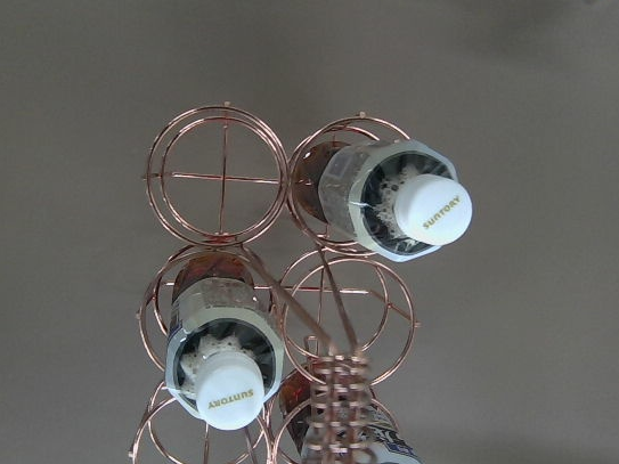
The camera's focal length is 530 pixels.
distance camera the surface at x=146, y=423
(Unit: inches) 20.2 inches
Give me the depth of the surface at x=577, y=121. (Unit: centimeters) 51.2 centimeters
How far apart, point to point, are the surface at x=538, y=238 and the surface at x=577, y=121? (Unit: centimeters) 11.7 centimeters
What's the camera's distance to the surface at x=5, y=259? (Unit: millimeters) 496 millimeters
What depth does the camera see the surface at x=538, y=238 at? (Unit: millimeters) 520 millimeters
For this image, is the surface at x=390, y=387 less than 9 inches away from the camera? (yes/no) no
